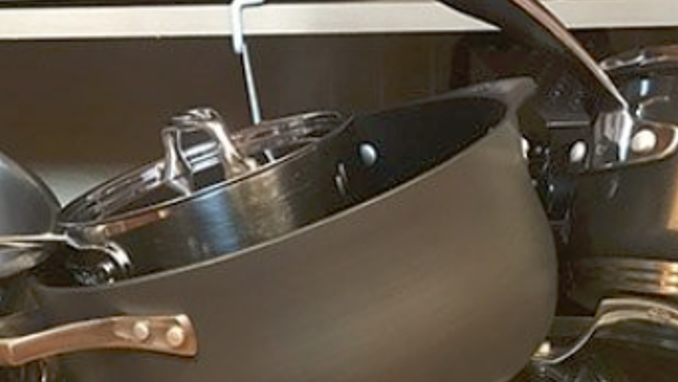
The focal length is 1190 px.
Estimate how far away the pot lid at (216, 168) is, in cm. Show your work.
Edge pixels: (61, 220), (339, 113)
Physical span ~ 19.3 cm
Span in pixels = sqrt((339 - 61)**2 + (220 - 113)**2) = 298 px
Distance from the camera = focal length * physical span / span in pixels = 1190 * 19.3 / 298 = 77.1 cm
